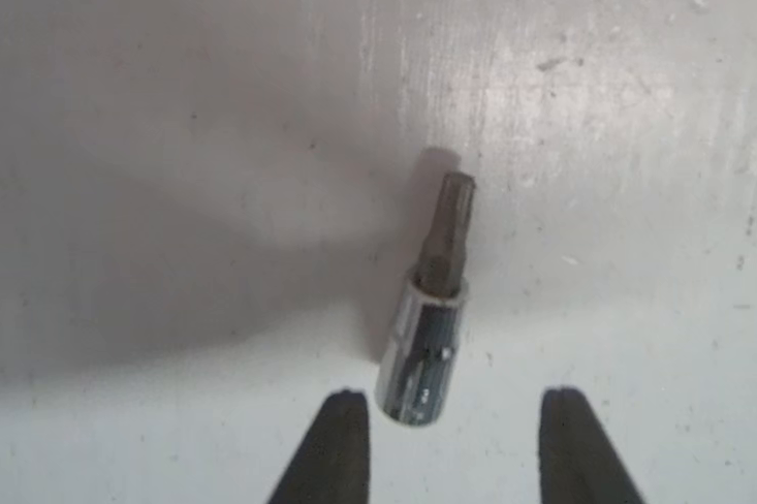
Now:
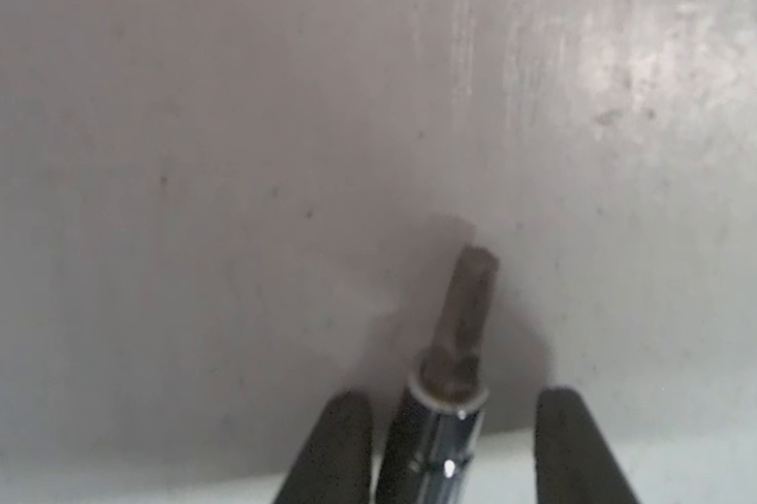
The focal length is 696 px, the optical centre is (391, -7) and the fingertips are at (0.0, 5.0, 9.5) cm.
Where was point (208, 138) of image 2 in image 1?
[232, 81]
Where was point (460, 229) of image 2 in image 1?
[441, 157]
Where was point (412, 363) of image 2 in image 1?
[406, 270]
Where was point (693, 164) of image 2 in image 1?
[613, 103]
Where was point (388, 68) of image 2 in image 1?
[380, 23]
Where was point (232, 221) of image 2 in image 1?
[249, 152]
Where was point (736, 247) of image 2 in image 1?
[647, 172]
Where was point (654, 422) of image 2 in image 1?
[586, 328]
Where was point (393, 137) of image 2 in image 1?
[383, 80]
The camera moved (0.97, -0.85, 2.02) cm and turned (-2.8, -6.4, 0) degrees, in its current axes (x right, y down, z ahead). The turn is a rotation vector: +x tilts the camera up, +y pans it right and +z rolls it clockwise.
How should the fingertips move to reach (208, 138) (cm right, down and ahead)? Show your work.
In image 1: (232, 81)
Lens distortion: small
With the camera's turn undone = (232, 81) rotated by (2.8, 6.4, 0) degrees = (313, 45)
Parallax in x = 313 − 208 = 105 px
Pixels from centre = 313 − 391 = -78 px
Depth = (focal length × move right − pixels from centre × move ahead) / parallax = (696 × 0.97 − (-78) × 2.02) / 105 = (675.12 − (-157.56)) / 105 = 832.68 / 105 = 7.9 cm
Right of the camera = (x − centre x) × depth / focal length = (208 − 391) × 7.9 / 696 = -2.1 cm
Down from the camera = (y − centre y) × depth / focal length = (138 − (-7)) × 7.9 / 696 = 1.6 cm
From the fingertips = (right, down, depth) − fingertips = (-2.1, 1.6, 7.9) − (0.0, 5.0, 9.5) = (-2.1, -3.4, -1.6) cm
Would the fingertips close on that exact spot? no
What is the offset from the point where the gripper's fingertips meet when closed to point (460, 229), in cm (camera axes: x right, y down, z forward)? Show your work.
In image 1: (441, 157)
Lens distortion: small
With the camera's turn undone = (441, 157) rotated by (2.8, 6.4, 0) degrees = (519, 124)
Parallax in y = 124 − 229 = -105 px
Pixels from centre = 124 − (-7) = 131 px
Depth = (focal length × move down − pixels from centre × move ahead) / parallax = (696 × (-0.85) − 131 × 2.02) / (-105) = (-591.6 − 264.62) / (-105) = -856.22 / (-105) = 8.2 cm
Right of the camera ≈ 0.8 cm
Down from the camera ≈ 2.6 cm
From the fingertips = (right, down, depth) − fingertips = (0.8, 2.6, 8.2) − (0.0, 5.0, 9.5) = (0.8, -2.4, -1.3) cm
Would the fingertips close on that exact spot? no
